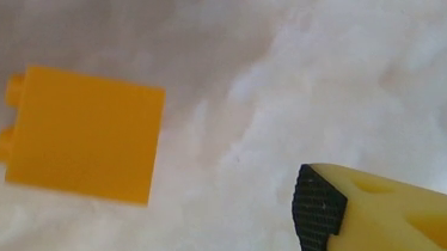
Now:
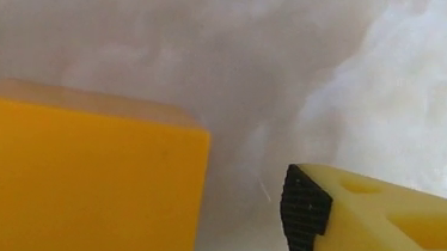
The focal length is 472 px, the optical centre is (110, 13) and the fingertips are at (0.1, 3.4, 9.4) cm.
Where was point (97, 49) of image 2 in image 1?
[97, 51]
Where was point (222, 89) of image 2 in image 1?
[178, 76]
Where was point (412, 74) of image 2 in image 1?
[303, 70]
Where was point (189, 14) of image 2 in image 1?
[156, 29]
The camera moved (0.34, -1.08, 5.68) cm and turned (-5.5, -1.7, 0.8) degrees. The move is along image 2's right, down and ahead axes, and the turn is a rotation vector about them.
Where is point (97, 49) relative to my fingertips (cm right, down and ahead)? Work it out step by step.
Match in image 1: (97, 51)
Lens distortion: small
Without the rotation = (97, 51) rotated by (5.5, 1.7, -0.8) degrees = (111, 6)
Parallax in y = 6 - 49 = -43 px
Pixels from centre = 6 - 13 = -7 px
Depth = (focal length · move down - pixels from centre · move ahead) / parallax = (472 · (-1.08) - (-7) · 5.68) / (-43) = (-509.76 - (-39.76)) / (-43) = -470 / (-43) = 10.9 cm
Right of the camera = (x - centre x) · depth / focal length = (97 - 110) · 10.9 / 472 = -0.3 cm
Down from the camera = (y - centre y) · depth / focal length = (49 - 13) · 10.9 / 472 = 0.8 cm
Offset = (right, down, depth) - fingertips = (-0.3, 0.8, 10.9) - (0.1, 3.4, 9.4) = (-0.4, -2.6, 1.5) cm
Is that point where the fingertips would close? no
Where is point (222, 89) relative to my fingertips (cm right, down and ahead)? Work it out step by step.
Match in image 1: (178, 76)
Lens distortion: small
Without the rotation = (178, 76) rotated by (5.5, 1.7, -0.8) degrees = (192, 29)
Parallax in y = 29 - 89 = -60 px
Pixels from centre = 29 - 13 = 16 px
Depth = (focal length · move down - pixels from centre · move ahead) / parallax = (472 · (-1.08) - 16 · 5.68) / (-60) = (-509.76 - 90.88) / (-60) = -600.64 / (-60) = 10.0 cm
Right of the camera = (x - centre x) · depth / focal length = (222 - 110) · 10.0 / 472 = 2.4 cm
Down from the camera = (y - centre y) · depth / focal length = (89 - 13) · 10.0 / 472 = 1.6 cm
Offset = (right, down, depth) - fingertips = (2.4, 1.6, 10.0) - (0.1, 3.4, 9.4) = (2.3, -1.8, 0.6) cm
Is that point where the fingertips would close? maybe
